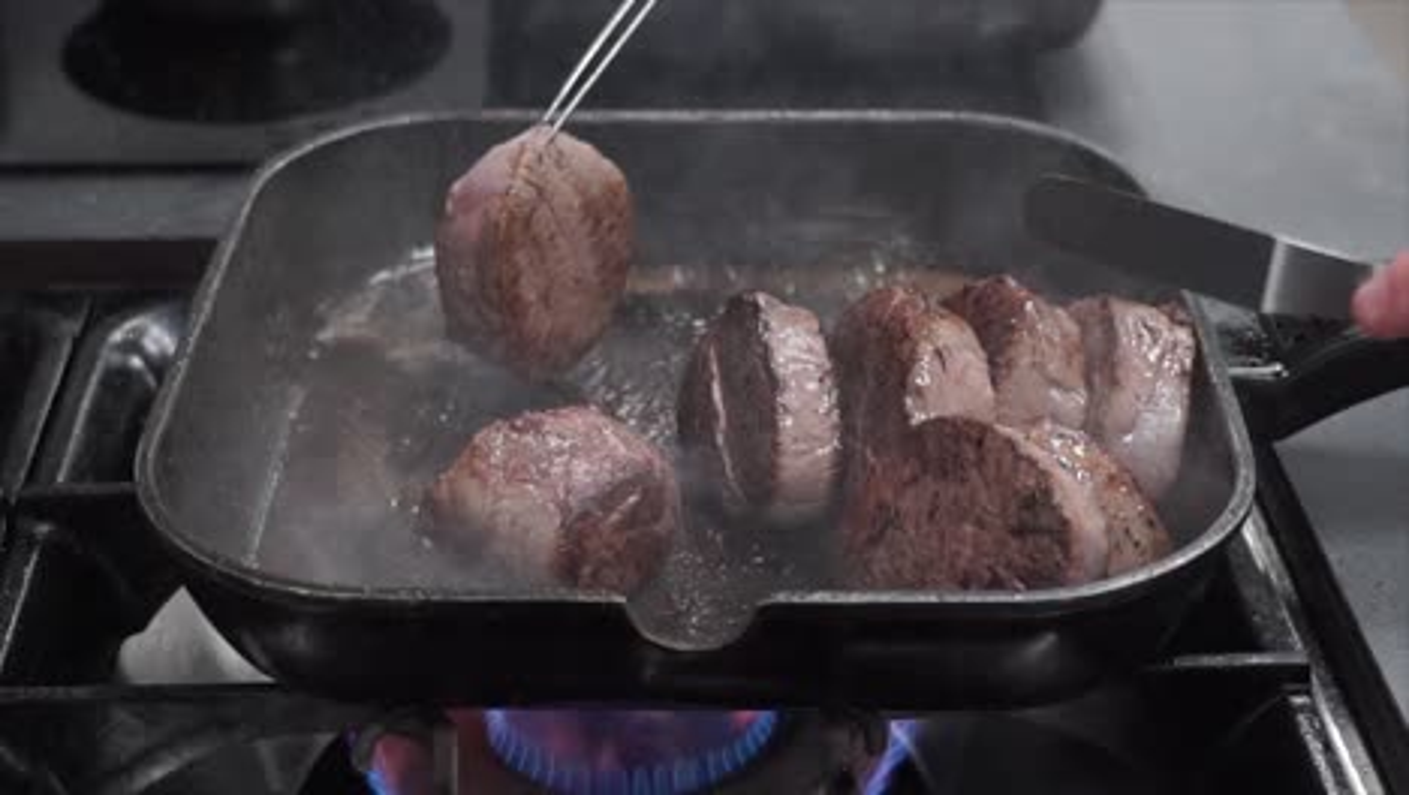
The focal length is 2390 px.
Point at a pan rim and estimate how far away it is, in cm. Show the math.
Pixel: (579, 597)
Edges: (155, 408), (1247, 435)
Size in the image = √((1247 - 155)² + (435 - 408)²) = 1092 px
Physical size ≈ 27.5 cm
Distance = focal length × physical size / size in the image = 2390 × 27.5 / 1092 = 60.2 cm
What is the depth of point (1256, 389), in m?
0.739
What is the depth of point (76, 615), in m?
0.703
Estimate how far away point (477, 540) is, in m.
0.671
